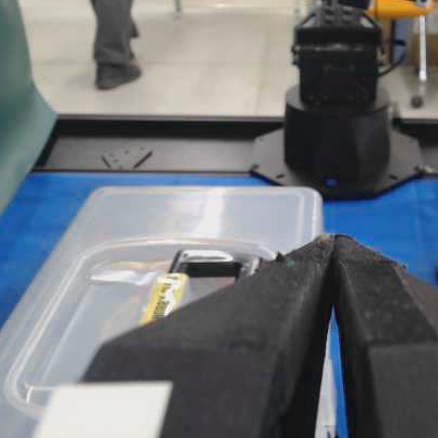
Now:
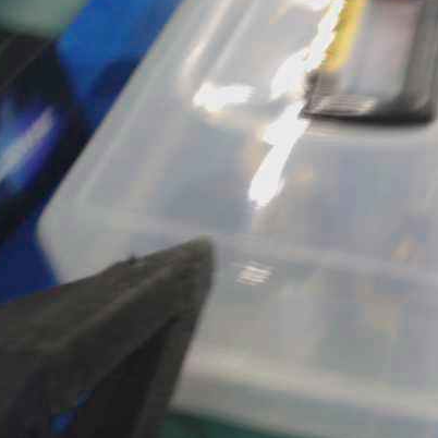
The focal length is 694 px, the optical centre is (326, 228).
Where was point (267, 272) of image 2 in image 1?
out of view
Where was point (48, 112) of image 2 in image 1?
out of view
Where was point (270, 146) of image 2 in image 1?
hidden
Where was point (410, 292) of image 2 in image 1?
out of view
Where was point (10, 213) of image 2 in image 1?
out of view
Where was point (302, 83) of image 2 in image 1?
hidden
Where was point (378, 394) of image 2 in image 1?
out of view
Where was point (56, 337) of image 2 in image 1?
on the gripper
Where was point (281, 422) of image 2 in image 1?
out of view
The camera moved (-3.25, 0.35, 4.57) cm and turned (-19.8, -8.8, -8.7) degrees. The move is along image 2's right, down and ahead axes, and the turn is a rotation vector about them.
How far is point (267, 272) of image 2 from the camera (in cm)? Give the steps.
Same point in image 1: out of view, so can't triangulate
Estimated depth ≈ 40.2 cm
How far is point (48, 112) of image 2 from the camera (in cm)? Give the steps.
Same point in image 1: out of view, so can't triangulate
Estimated depth ≈ 42.0 cm
